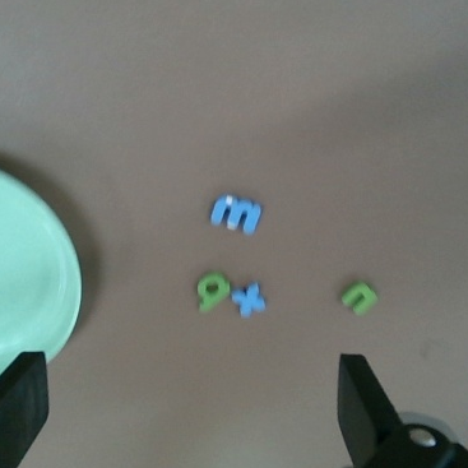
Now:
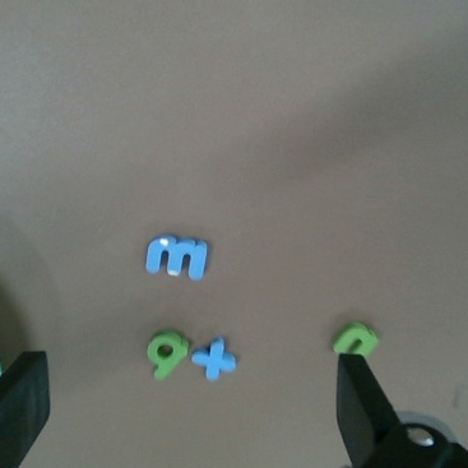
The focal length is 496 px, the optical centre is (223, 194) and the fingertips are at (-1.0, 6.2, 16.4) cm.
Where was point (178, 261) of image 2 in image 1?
[237, 217]
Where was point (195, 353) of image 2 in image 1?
[234, 293]
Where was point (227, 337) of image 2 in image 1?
[261, 282]
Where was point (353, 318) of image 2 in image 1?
[359, 277]
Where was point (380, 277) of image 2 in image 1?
[384, 246]
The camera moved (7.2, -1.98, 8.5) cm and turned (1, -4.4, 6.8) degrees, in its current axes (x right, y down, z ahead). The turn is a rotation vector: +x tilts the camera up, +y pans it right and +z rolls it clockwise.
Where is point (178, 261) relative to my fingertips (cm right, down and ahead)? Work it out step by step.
Match in image 1: (237, 217)
Lens distortion: small
Without the rotation = (237, 217) rotated by (-1, 4.4, -6.8) degrees = (278, 222)
Disparity in x = 278 - 178 = 100 px
Pixels from centre = 278 - 223 = 55 px
Depth = (focal length * move right - pixels from centre * move ahead) / disparity = (496 * 7.2 - 55 * 8.5) / 100 = (3571.2 - 467.5) / 100 = 3103.7 / 100 = 31.0 cm
Right of the camera = (x - centre x) * depth / focal length = (178 - 223) * 31.0 / 496 = -2.8 cm
Down from the camera = (y - centre y) * depth / focal length = (261 - 194) * 31.0 / 496 = 4.2 cm
From the fingertips = (right, down, depth) - fingertips = (-2.8, 4.2, 31.0) - (-1.0, 6.2, 16.4) = (-1.8, -2.0, 14.6) cm
Between the fingers? no
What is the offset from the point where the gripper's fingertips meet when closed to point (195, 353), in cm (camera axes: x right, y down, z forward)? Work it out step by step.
Match in image 1: (234, 293)
Lens distortion: small
Without the rotation = (234, 293) rotated by (-1, 4.4, -6.8) degrees = (285, 298)
Disparity in x = 285 - 195 = 90 px
Pixels from centre = 285 - 223 = 62 px
Depth = (focal length * move right - pixels from centre * move ahead) / disparity = (496 * 7.2 - 62 * 8.5) / 90 = (3571.2 - 527) / 90 = 3044.2 / 90 = 33.8 cm
Right of the camera = (x - centre x) * depth / focal length = (195 - 223) * 33.8 / 496 = -1.9 cm
Down from the camera = (y - centre y) * depth / focal length = (353 - 194) * 33.8 / 496 = 10.8 cm
From the fingertips = (right, down, depth) - fingertips = (-1.9, 10.8, 33.8) - (-1.0, 6.2, 16.4) = (-0.9, 4.6, 17.4) cm
Between the fingers? no
